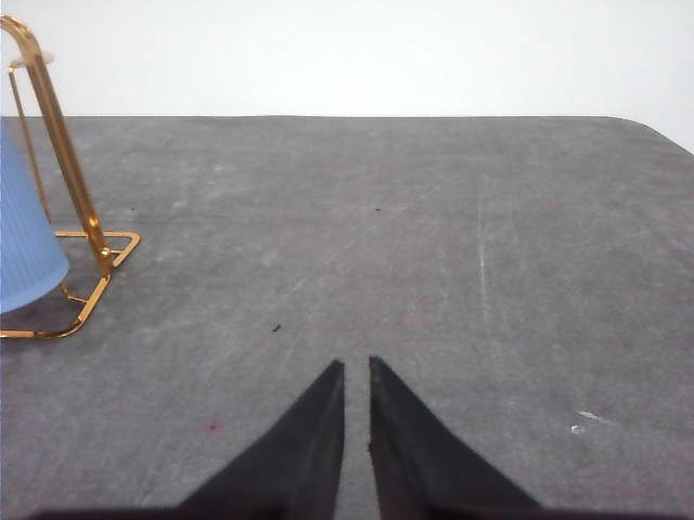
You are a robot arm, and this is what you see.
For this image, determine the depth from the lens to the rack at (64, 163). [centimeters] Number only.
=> 30.3
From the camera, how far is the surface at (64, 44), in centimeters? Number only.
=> 63.5
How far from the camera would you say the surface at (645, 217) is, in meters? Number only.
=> 0.440
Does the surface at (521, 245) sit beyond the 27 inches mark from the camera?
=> no
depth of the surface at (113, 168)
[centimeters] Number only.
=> 52.5
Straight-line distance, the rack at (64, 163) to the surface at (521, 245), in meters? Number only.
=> 0.330
